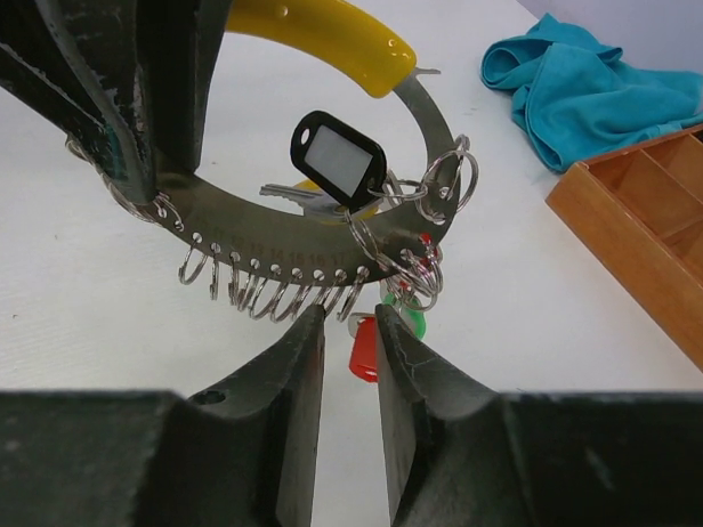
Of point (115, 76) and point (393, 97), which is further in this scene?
point (393, 97)

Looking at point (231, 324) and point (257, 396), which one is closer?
point (257, 396)

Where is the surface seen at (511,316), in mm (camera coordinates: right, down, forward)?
(118, 39, 327)

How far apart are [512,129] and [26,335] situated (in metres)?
0.45

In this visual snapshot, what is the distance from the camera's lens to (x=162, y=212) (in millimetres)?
158

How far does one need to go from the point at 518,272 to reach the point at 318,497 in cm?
22.4

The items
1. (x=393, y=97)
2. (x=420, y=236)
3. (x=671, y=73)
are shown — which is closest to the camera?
(x=420, y=236)

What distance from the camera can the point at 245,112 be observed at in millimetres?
401

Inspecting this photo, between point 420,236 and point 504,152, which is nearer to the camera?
point 420,236

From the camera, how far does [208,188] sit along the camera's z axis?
0.511 ft

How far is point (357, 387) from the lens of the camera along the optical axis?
0.901 ft

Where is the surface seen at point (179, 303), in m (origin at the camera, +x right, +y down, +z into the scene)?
(-0.109, 0.026, 0.284)

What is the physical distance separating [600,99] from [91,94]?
0.47m

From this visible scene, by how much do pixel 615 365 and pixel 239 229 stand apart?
0.30 metres

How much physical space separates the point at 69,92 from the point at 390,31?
0.09 metres

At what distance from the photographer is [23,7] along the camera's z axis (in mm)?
99

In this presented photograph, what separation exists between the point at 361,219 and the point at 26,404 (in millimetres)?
115

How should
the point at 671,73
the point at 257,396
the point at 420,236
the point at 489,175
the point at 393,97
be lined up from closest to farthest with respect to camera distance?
1. the point at 257,396
2. the point at 420,236
3. the point at 489,175
4. the point at 393,97
5. the point at 671,73

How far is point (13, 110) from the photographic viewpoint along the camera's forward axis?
351mm

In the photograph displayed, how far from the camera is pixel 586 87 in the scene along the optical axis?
1.462 ft

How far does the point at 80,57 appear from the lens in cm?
8.5

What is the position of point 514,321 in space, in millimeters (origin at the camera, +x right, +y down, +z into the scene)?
(119, 42, 325)

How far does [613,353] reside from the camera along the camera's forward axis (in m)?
0.33
